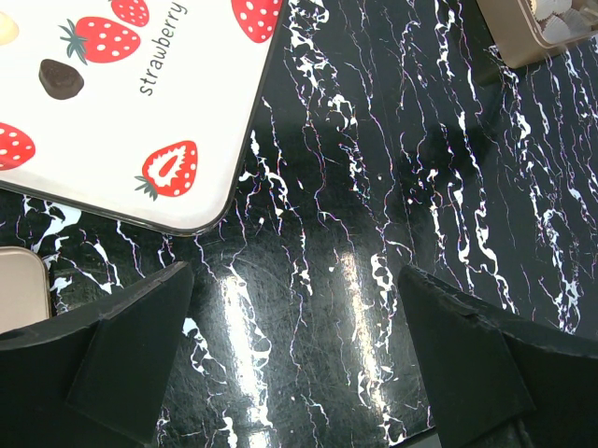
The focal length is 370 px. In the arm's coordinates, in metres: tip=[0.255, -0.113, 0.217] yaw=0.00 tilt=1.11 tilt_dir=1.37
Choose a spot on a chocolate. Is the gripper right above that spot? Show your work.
Chocolate: pixel (63, 83)
Spot straight below the gripper: (213, 288)
Error right in the picture ≈ -0.141 m
Error up in the picture ≈ 0.172 m
Picture right, in the arm's axes = (cos(yaw), sin(yaw)) = (cos(0.00), sin(0.00)) = (1.000, 0.000)
Picture up, in the arm's axes = (-sin(yaw), cos(yaw)) = (0.000, 1.000)
Move = error right × picture right + error up × picture up = -0.141 × (1.000, 0.000) + 0.172 × (0.000, 1.000) = (-0.141, 0.172) m
Target = tip + move = (0.255, -0.113) + (-0.141, 0.172) = (0.114, 0.059) m
Distance to move = √((-0.141)² + 0.172²) = 0.222 m
Lined up (within 0.02 m)? 0.222 ≥ 0.02, so no
